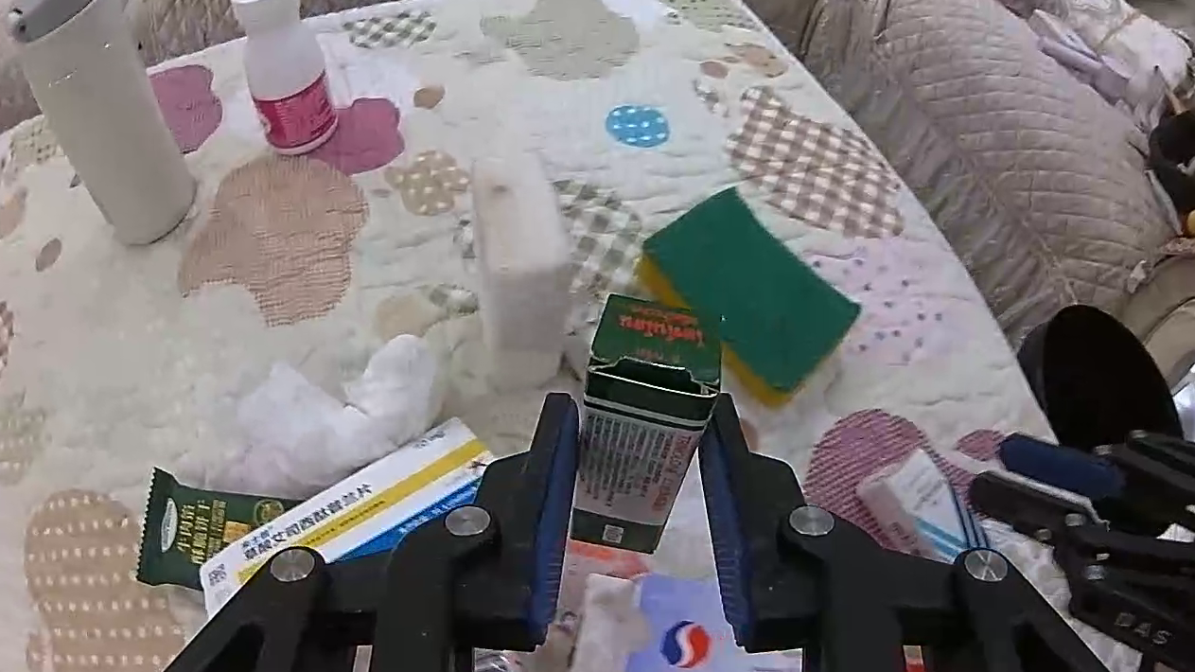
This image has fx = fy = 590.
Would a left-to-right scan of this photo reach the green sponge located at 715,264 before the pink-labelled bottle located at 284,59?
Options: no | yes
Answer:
no
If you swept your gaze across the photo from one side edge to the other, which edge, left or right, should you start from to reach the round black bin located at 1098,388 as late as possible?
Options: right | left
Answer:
left
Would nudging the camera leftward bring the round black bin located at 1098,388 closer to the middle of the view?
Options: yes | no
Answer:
no
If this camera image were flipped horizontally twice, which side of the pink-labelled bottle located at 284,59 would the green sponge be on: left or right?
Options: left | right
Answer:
right
